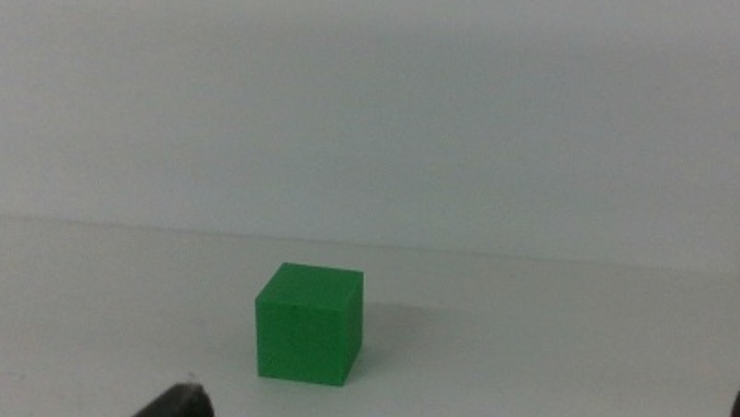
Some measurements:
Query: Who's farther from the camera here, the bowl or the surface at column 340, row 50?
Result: can't see any bowl
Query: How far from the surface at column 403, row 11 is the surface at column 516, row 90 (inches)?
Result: 4.0
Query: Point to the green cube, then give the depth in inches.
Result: column 309, row 322, 18.5 inches
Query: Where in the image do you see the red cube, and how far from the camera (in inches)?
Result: not in view
